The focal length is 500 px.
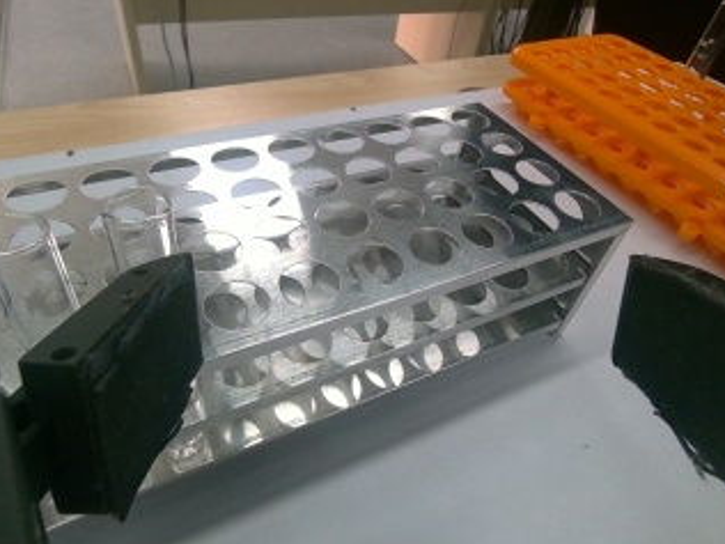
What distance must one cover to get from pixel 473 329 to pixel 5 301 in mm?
168

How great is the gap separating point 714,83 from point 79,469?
46.6 cm

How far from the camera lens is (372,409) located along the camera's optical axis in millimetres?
209

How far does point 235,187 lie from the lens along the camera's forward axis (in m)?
0.183

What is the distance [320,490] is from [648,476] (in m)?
0.133

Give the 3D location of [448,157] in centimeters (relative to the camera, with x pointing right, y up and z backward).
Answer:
(3.7, 4.9, -21.5)

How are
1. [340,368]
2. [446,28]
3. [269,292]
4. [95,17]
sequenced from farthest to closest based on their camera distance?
[95,17] > [446,28] > [340,368] > [269,292]

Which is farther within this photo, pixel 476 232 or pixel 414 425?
pixel 414 425

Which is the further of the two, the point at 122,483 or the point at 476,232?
the point at 476,232

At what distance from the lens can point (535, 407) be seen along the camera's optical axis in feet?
0.719

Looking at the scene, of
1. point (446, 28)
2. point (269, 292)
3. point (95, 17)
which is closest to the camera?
point (269, 292)

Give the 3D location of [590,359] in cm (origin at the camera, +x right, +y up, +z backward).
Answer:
(11.0, -4.2, -24.2)

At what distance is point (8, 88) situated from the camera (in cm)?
165.8

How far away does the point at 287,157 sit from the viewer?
0.202 metres

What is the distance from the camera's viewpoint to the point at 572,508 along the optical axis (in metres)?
0.190

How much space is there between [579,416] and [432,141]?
137 millimetres

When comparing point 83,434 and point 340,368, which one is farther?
point 340,368

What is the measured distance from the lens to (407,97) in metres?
0.452

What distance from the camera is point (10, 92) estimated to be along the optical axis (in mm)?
1644

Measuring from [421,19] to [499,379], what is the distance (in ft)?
6.869

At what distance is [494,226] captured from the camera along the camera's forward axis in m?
0.185

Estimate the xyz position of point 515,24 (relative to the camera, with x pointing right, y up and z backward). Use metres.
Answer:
(0.511, 0.830, -1.666)

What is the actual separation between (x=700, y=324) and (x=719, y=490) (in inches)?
6.76
